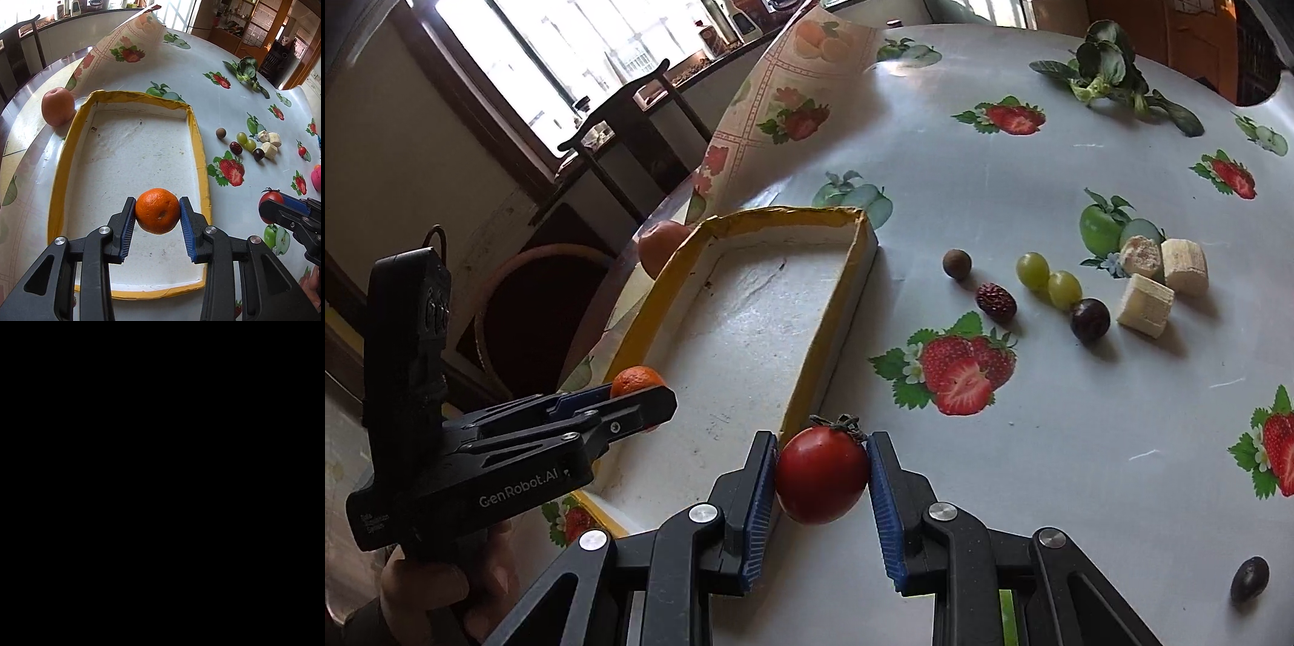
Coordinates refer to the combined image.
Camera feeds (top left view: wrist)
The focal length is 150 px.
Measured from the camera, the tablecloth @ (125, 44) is 31.6cm away.
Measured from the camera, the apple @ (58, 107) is 20.6cm away.
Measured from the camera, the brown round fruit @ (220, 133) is 28.2cm away.
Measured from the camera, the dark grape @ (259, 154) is 27.7cm away.
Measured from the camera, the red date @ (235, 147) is 27.3cm away.
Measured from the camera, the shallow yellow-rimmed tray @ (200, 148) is 22.1cm away.
